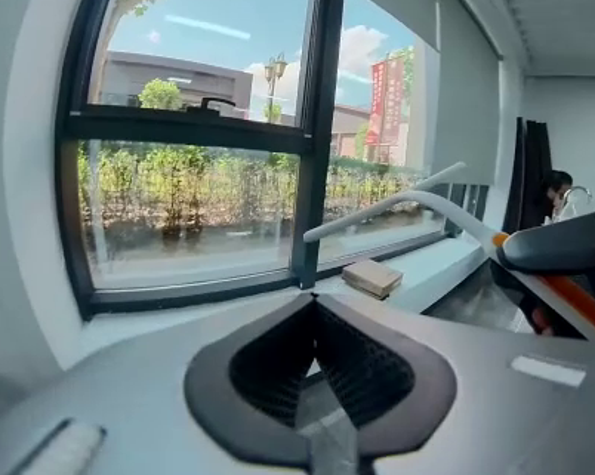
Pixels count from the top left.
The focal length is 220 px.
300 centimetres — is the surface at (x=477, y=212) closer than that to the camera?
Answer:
yep
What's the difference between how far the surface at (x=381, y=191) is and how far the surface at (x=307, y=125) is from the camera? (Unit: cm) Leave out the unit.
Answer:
34.1
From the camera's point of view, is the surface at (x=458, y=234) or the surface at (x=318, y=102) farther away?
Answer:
surface at (x=458, y=234)
